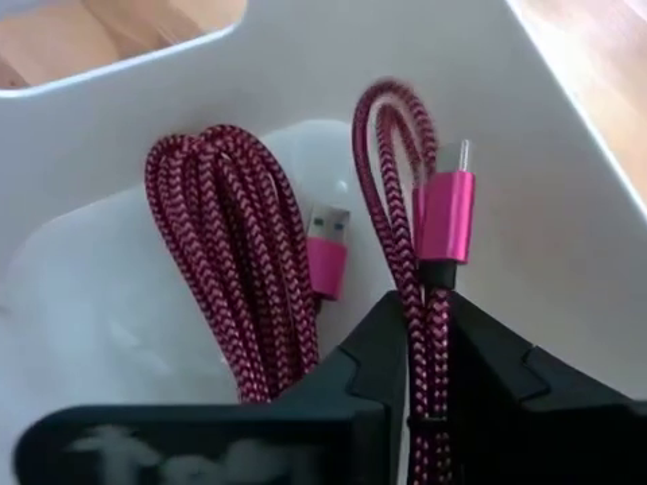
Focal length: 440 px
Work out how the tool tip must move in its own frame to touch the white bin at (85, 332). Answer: left 3.9 in, down 0.5 in, forward 0.5 in
